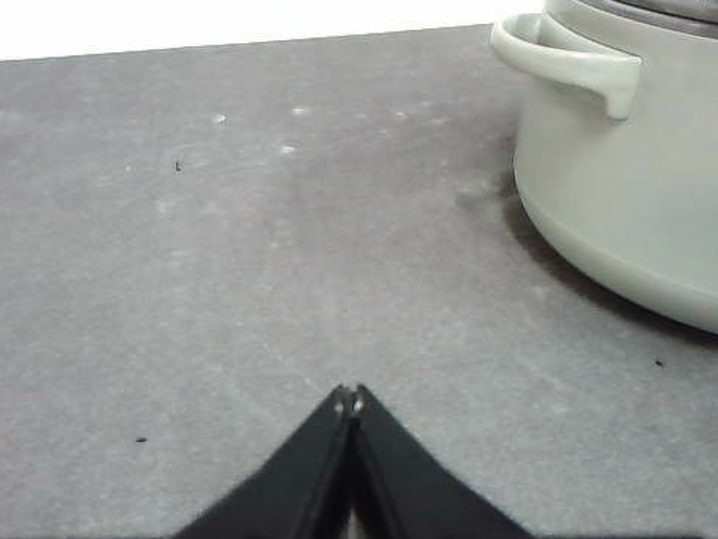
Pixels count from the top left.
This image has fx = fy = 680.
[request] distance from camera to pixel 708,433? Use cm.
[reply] 26.2 cm.
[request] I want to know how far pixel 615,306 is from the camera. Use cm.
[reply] 32.7 cm.
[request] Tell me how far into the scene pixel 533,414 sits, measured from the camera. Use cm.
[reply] 27.1 cm.
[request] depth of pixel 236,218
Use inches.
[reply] 15.7 in.
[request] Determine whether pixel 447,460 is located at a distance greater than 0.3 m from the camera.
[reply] No.
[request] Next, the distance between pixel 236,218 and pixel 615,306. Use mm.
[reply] 214 mm.
